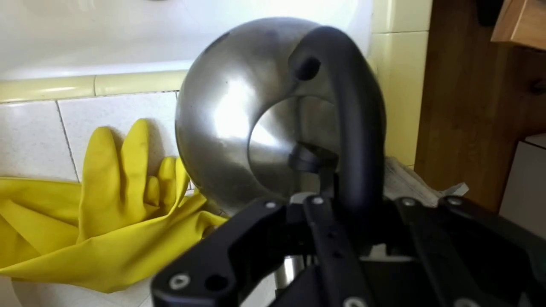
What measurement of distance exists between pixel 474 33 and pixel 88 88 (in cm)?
147.3

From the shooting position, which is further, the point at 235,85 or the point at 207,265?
the point at 235,85

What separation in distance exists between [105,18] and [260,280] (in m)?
0.454

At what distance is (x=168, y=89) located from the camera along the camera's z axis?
0.315 m

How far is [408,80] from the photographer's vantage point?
1.137 ft

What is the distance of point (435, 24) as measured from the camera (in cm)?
125.1

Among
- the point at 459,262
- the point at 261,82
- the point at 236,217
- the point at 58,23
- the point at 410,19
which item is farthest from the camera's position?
the point at 58,23

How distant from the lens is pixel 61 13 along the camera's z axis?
41.7 centimetres

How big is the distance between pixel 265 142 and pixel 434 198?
0.249 m

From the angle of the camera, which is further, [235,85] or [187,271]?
[235,85]

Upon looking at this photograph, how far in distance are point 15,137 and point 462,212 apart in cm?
37.3

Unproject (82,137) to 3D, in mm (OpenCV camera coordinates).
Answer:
(-192, -18, 313)

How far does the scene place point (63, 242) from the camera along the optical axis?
32.3 cm

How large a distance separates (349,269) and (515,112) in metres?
1.757

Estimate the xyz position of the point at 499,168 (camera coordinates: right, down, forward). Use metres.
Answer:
(1.096, 0.065, 1.531)

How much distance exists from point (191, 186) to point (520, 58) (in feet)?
5.266

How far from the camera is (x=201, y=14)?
450 millimetres

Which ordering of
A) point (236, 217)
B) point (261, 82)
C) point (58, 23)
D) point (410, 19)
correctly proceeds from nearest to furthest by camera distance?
point (236, 217)
point (261, 82)
point (410, 19)
point (58, 23)

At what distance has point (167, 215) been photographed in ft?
0.995

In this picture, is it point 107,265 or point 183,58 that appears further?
point 183,58

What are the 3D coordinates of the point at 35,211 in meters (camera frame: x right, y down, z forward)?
(-0.243, 0.057, 0.317)

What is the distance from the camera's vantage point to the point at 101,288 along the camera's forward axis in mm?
328

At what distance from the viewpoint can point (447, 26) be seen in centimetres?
126.2
